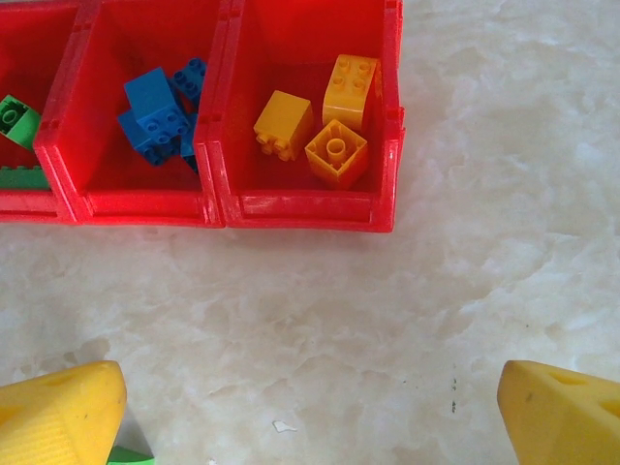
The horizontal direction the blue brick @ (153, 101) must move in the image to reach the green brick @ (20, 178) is left.
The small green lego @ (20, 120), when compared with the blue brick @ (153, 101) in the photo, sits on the left.
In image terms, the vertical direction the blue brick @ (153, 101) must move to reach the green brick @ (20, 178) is down.
